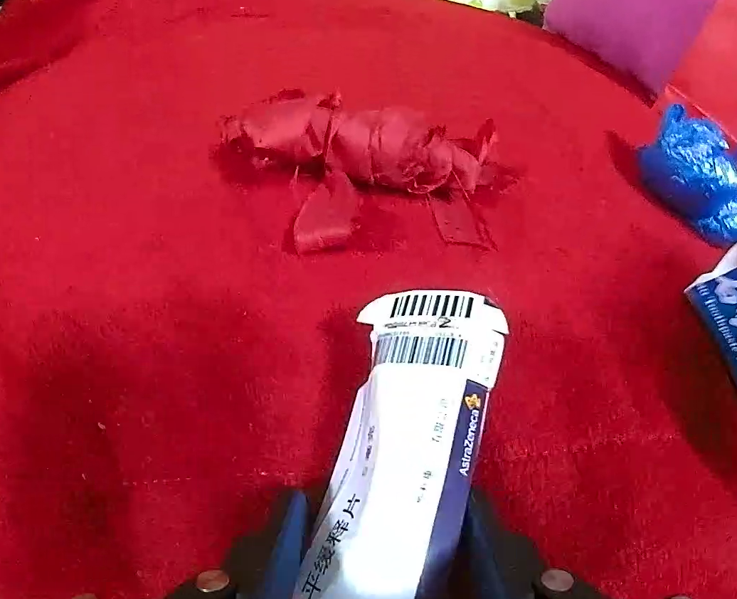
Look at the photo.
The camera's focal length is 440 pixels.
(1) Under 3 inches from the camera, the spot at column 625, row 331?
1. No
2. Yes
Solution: 1
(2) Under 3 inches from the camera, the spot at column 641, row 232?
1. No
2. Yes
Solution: 1
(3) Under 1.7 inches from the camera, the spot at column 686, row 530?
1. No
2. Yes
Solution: 1
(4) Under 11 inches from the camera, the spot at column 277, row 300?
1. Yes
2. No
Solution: 1
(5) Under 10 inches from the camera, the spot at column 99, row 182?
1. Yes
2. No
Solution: 1
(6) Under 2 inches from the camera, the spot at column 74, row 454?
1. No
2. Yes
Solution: 1
